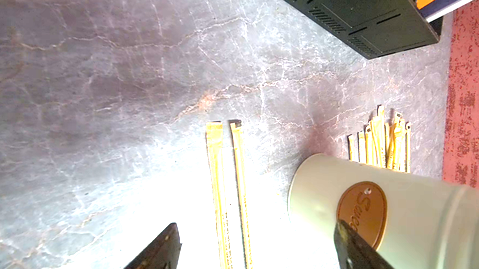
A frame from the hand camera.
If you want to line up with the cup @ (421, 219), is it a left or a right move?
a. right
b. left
a. right
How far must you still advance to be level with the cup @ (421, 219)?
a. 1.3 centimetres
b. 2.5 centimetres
b. 2.5 centimetres
